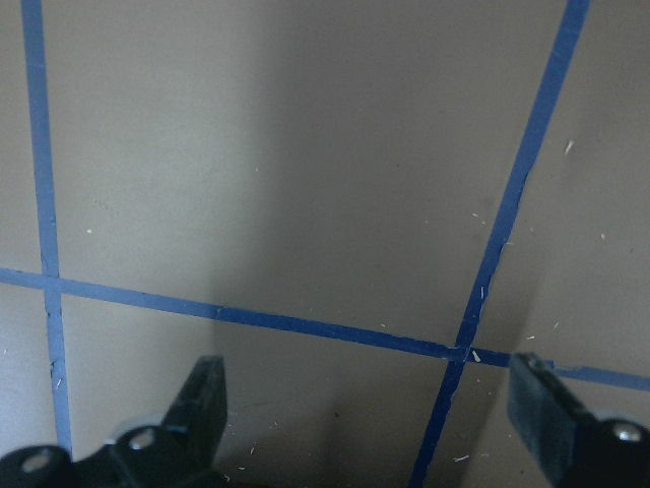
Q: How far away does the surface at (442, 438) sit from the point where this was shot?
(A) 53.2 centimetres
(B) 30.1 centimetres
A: (B) 30.1 centimetres
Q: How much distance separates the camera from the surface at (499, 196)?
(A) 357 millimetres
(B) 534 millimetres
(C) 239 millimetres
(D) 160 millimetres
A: (C) 239 millimetres
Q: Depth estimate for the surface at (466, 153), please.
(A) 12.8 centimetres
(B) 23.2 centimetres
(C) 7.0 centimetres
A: (B) 23.2 centimetres
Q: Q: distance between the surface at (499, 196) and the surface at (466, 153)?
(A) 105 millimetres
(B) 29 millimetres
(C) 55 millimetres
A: (B) 29 millimetres
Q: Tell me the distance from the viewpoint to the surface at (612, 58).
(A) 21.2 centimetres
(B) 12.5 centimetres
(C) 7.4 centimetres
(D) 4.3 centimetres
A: (A) 21.2 centimetres
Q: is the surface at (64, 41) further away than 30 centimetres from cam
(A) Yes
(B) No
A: (B) No
